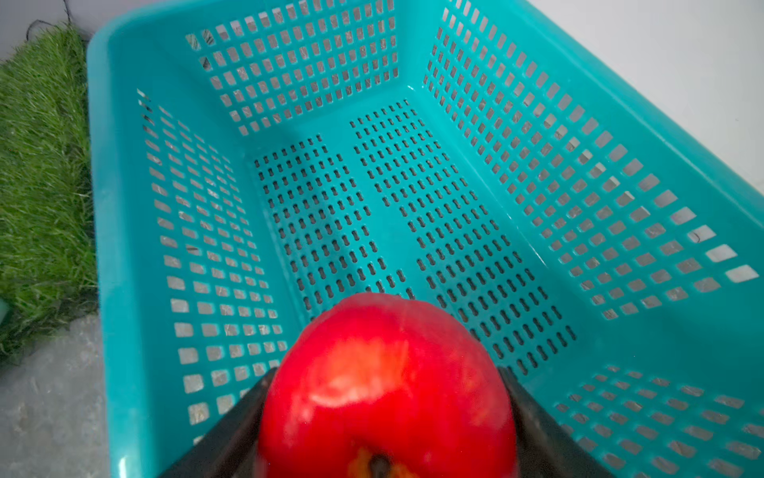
The Euclidean distance from the gripper fingertips to the bare deep-red apple at <389, 389> is 39mm.
